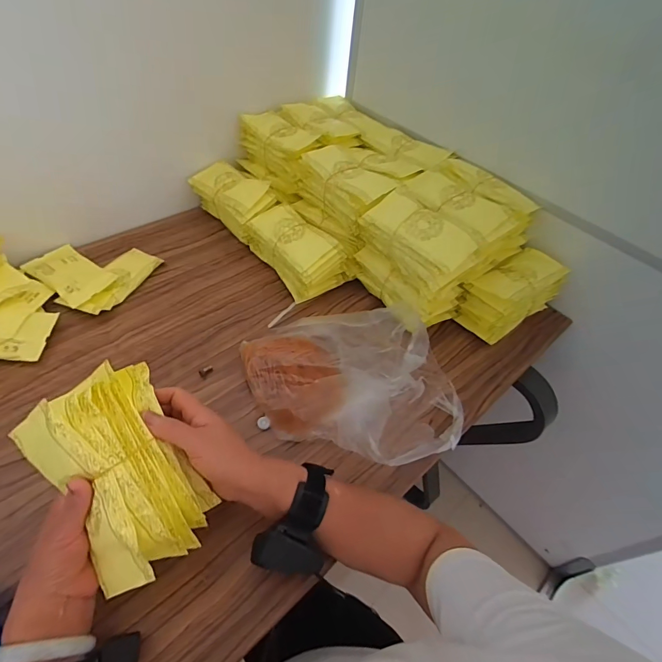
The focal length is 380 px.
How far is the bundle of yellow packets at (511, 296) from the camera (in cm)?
65.7
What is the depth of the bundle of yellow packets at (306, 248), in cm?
69.4
